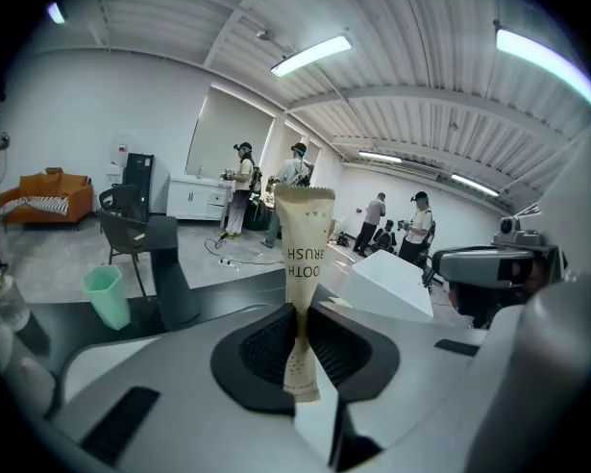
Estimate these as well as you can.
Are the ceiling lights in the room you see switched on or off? They're switched on.
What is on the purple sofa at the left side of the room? The sofa is orange-brown; a striped cloth is on it.
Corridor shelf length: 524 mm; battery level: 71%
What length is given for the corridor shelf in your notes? 524 mm
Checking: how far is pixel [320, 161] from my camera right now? 4.10 m
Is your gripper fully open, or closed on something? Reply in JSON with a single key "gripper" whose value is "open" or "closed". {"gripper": "closed"}
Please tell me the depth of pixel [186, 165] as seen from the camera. 2.03 m
